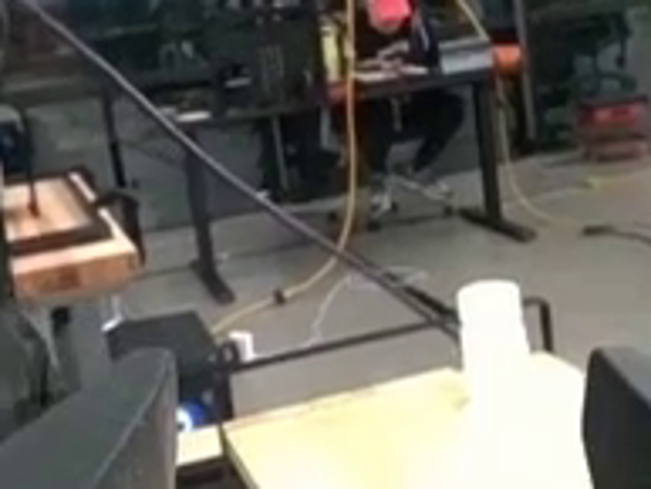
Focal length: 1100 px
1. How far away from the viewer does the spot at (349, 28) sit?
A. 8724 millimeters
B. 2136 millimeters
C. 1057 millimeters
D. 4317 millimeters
D. 4317 millimeters
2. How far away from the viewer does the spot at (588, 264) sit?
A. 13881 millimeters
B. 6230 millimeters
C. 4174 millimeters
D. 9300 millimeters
C. 4174 millimeters
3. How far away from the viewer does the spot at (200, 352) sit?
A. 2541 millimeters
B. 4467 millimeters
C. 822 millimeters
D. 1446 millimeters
A. 2541 millimeters
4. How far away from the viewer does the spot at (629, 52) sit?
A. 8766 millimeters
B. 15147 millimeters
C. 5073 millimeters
C. 5073 millimeters
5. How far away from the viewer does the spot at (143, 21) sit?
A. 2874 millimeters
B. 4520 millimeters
B. 4520 millimeters
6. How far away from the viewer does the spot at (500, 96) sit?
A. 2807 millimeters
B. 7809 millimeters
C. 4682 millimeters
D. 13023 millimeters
C. 4682 millimeters
